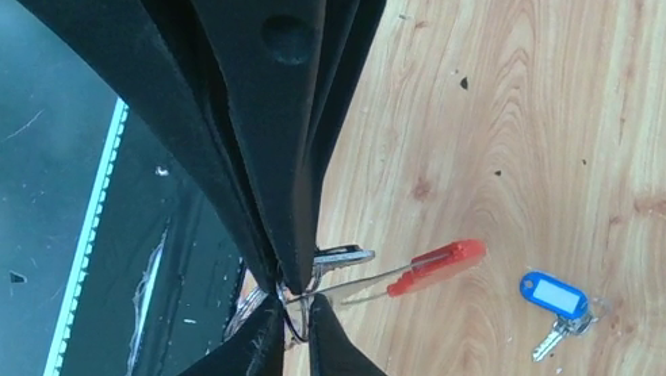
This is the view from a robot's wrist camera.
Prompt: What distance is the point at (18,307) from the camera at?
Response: Maybe 43.7 centimeters.

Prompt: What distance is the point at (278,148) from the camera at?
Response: Maybe 10.2 centimeters.

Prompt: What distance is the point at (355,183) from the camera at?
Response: Maybe 44.4 centimeters.

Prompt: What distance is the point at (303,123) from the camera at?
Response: Maybe 9.9 centimeters.

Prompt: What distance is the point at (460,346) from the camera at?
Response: Maybe 41.5 centimeters.

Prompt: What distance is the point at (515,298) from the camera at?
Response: Maybe 42.0 centimeters.

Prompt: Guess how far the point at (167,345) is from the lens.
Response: Approximately 42.6 centimeters.

